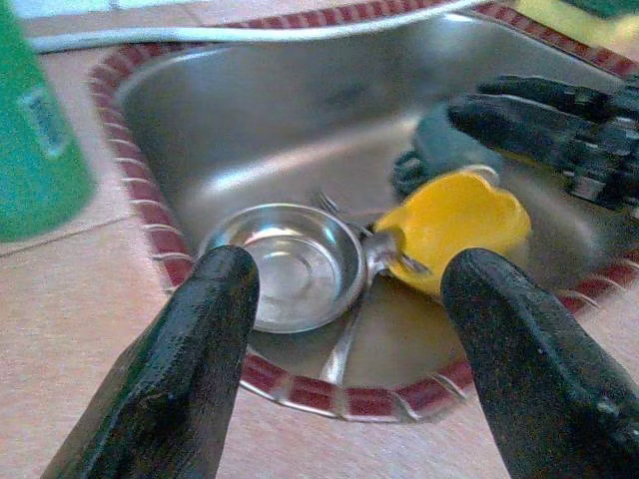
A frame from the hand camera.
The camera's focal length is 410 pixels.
**Question:** Pixel (271,131) from pixel (116,23), distance in metres? Round it. Reply in plain English.
**Answer:** Measured in 3D, the distance from pixel (271,131) to pixel (116,23) is 0.16 metres.

**Question:** What depth would a depth sensor at the camera report for pixel (271,131) in metres? Round it. Reply in plain English.
**Answer:** The camera is separated from pixel (271,131) by 0.41 metres.

**Question:** How far back from the lens is pixel (290,293) in metres? Round it. Reply in plain English.
**Answer:** The camera depth at pixel (290,293) is 0.35 metres.

